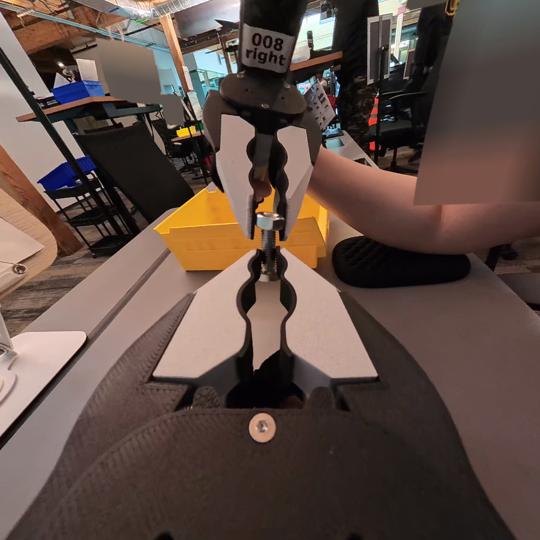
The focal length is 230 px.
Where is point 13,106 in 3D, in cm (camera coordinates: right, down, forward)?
(-406.9, -259.4, 360.0)

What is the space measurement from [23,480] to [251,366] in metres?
0.23

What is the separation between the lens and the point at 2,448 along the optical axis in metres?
0.24

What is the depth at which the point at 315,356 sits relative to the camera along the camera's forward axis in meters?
0.07

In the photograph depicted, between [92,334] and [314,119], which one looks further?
[92,334]

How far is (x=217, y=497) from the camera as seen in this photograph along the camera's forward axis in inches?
1.61

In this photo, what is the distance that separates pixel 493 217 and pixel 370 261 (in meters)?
0.14

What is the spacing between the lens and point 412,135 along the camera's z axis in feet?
6.23

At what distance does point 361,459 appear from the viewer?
0.04 meters

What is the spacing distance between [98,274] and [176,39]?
6714 mm

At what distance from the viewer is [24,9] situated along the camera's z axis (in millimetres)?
3507

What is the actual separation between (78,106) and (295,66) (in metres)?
1.66

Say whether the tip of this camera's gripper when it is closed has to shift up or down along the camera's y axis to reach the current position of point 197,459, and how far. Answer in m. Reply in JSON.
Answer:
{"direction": "down", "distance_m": 0.052}

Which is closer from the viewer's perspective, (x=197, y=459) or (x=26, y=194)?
(x=197, y=459)

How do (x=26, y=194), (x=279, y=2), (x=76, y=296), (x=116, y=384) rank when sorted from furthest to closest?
1. (x=26, y=194)
2. (x=76, y=296)
3. (x=279, y=2)
4. (x=116, y=384)

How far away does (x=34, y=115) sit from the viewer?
5.991 feet

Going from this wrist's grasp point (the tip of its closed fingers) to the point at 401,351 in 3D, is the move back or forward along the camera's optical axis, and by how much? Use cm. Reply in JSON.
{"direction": "back", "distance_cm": 8.2}

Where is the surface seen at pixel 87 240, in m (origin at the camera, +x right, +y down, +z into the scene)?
(-2.253, -0.360, 2.803)

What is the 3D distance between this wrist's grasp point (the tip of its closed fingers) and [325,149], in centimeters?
21.2

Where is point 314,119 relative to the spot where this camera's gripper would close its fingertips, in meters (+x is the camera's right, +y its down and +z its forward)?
(0.038, -0.114, 0.040)

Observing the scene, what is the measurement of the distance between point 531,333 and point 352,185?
0.25 metres

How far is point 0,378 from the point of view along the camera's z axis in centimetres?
30.9

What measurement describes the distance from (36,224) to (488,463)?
542 millimetres

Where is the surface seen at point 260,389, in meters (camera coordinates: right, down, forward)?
(-0.010, 0.126, 0.239)

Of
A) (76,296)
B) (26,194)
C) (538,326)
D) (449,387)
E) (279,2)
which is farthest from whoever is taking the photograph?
(26,194)

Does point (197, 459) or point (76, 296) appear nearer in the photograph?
point (197, 459)

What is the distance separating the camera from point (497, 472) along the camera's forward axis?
0.16 metres
